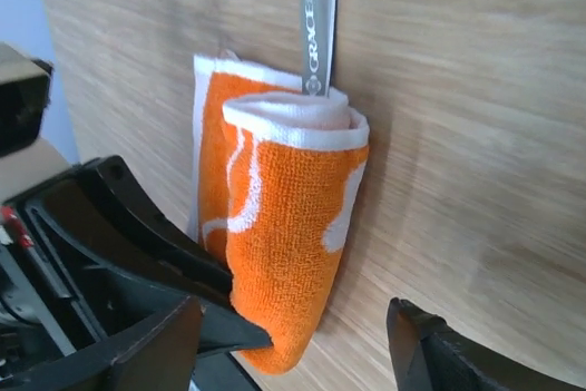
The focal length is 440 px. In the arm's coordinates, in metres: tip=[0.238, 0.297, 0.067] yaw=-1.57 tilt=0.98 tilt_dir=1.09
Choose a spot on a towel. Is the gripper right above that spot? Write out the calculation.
Towel: pixel (282, 153)
Going straight down, the gripper lands at: (394, 268)
Gap right in the image ~ -0.022 m
Gap up in the image ~ 0.048 m
Image right, in the arm's axes = (cos(yaw), sin(yaw)) = (cos(-1.57), sin(-1.57)) = (0.001, -1.000)
Image up, in the arm's axes = (-sin(yaw), cos(yaw)) = (1.000, 0.001)
Move = gap right * image right + gap up * image up = -0.022 * (0.001, -1.000) + 0.048 * (1.000, 0.001) = (0.048, 0.022) m
Target = tip + move = (0.238, 0.297) + (0.048, 0.022) = (0.286, 0.319) m
Distance to move = sqrt(0.048**2 + 0.022**2) = 0.053 m
Lined up (within 0.02 m)? 0.053 >= 0.02, so no
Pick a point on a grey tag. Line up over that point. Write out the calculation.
Grey tag: pixel (314, 37)
Going straight down, the gripper lands at: (394, 268)
Gap right in the image ~ -0.048 m
Gap up in the image ~ 0.083 m
Image right, in the arm's axes = (cos(yaw), sin(yaw)) = (cos(-1.57), sin(-1.57)) = (0.001, -1.000)
Image up, in the arm's axes = (-sin(yaw), cos(yaw)) = (1.000, 0.001)
Move = gap right * image right + gap up * image up = -0.048 * (0.001, -1.000) + 0.083 * (1.000, 0.001) = (0.083, 0.048) m
Target = tip + move = (0.238, 0.297) + (0.083, 0.048) = (0.321, 0.345) m
Distance to move = sqrt(0.083**2 + 0.048**2) = 0.096 m
Lined up to begin with (within 0.02 m)? 0.096 >= 0.02, so no
